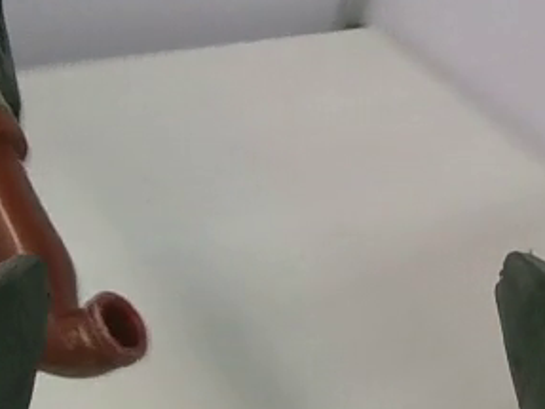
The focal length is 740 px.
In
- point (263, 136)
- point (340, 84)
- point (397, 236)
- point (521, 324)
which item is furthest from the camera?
point (340, 84)

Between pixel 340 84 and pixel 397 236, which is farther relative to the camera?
pixel 340 84

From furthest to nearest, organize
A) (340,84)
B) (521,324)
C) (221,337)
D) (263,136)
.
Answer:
(340,84) → (263,136) → (221,337) → (521,324)

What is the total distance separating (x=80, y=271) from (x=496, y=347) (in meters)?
0.337

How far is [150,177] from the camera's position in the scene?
68.9 centimetres

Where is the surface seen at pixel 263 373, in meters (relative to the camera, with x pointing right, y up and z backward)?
(-0.007, -0.122, -0.540)

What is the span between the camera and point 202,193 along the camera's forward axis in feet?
2.243

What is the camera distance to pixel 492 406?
21.66 inches

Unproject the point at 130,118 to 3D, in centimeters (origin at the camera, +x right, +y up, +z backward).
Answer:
(-14.5, 8.7, -75.7)

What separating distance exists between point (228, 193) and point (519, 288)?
55.8cm

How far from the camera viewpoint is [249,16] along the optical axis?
997mm

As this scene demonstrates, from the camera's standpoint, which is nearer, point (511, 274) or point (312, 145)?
point (511, 274)

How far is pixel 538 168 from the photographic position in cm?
80.9

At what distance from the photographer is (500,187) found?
2.527ft

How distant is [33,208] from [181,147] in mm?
524

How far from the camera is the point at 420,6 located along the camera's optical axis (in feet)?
3.135

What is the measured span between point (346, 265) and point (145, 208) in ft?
0.599

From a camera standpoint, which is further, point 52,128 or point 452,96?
point 452,96

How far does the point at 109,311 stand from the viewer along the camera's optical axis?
0.626ft

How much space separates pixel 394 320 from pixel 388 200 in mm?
156

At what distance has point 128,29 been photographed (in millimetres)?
916

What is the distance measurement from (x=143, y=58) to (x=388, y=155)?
0.304m

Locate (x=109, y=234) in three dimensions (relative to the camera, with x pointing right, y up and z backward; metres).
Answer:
(-0.136, -0.025, -0.622)
